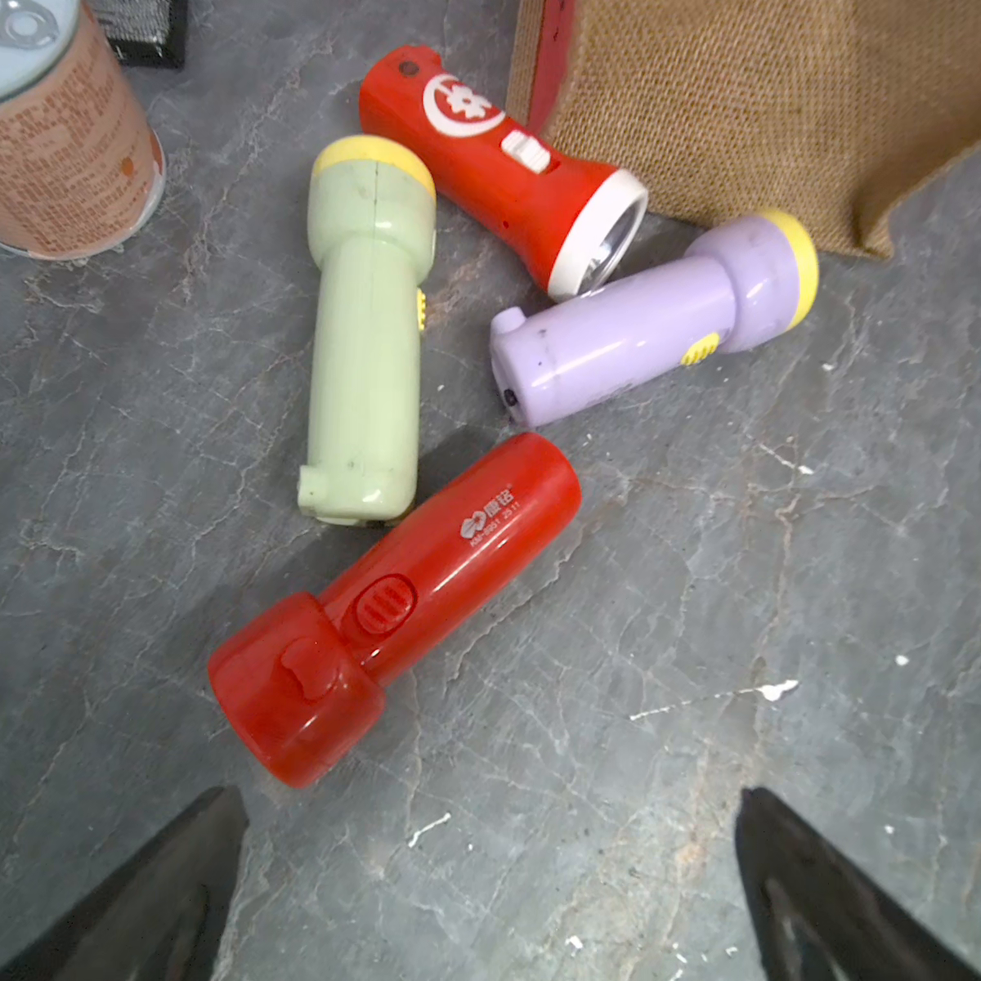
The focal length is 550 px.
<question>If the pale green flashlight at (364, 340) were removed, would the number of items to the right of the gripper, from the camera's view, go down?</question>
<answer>no</answer>
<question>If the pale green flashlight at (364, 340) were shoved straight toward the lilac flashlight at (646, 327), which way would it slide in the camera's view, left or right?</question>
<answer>right</answer>
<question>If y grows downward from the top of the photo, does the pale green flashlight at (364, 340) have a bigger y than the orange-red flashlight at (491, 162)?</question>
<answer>yes</answer>
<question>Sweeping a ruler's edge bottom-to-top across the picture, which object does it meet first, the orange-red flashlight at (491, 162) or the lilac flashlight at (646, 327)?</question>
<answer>the lilac flashlight</answer>
